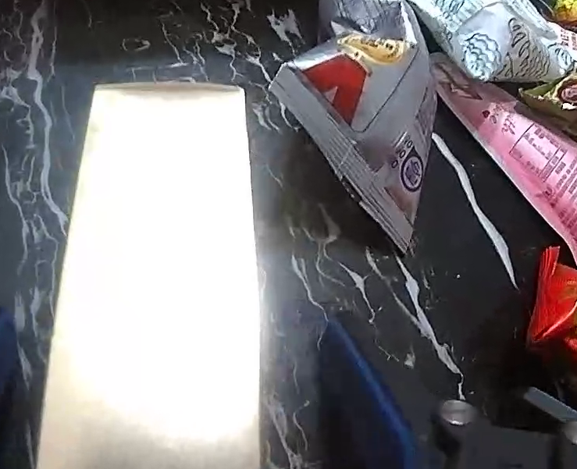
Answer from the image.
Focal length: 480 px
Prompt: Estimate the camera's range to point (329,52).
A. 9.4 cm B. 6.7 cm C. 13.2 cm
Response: C

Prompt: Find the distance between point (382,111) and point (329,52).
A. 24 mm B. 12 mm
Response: A

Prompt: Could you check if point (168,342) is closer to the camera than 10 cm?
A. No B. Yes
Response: B

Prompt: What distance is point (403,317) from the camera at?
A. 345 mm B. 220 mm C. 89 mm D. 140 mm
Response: D

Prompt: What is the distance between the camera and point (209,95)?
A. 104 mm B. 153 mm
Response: A

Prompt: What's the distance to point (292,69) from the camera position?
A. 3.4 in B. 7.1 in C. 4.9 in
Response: C

